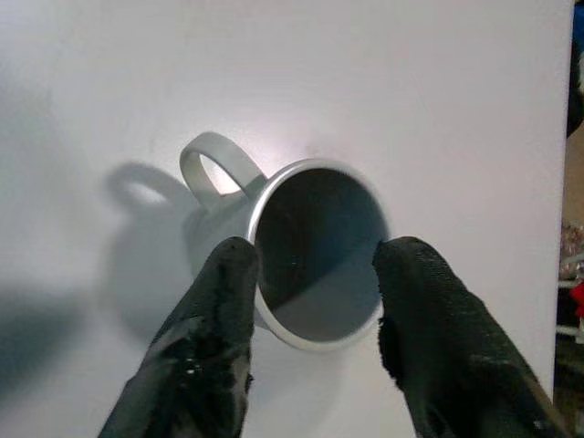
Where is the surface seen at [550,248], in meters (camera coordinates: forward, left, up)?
(0.442, -0.310, -0.039)

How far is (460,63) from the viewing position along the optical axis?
1.209ft

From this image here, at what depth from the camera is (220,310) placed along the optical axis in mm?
70

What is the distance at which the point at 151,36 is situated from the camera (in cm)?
20.6

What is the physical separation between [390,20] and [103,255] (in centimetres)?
28.8

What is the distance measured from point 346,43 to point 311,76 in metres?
0.047

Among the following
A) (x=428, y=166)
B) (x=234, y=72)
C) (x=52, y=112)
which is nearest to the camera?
(x=52, y=112)

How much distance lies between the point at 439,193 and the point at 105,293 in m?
0.279

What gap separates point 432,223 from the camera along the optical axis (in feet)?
1.078

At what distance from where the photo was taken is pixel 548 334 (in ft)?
1.384

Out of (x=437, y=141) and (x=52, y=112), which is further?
(x=437, y=141)

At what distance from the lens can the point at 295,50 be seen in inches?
10.20

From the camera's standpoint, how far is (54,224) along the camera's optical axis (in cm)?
17.6

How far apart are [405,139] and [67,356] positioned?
0.280 metres

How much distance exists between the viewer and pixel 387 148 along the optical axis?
0.995 feet

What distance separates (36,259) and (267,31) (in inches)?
7.56

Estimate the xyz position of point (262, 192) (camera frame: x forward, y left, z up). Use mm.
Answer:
(134, 11, 8)

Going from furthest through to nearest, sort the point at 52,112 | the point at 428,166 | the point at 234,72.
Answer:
the point at 428,166, the point at 234,72, the point at 52,112

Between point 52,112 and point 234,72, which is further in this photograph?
point 234,72

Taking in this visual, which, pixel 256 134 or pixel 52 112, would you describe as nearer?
pixel 52 112

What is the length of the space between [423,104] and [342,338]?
264mm

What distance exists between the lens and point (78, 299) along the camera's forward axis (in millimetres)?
180

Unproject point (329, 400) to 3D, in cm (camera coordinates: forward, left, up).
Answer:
(25.4, -2.6, -12.6)
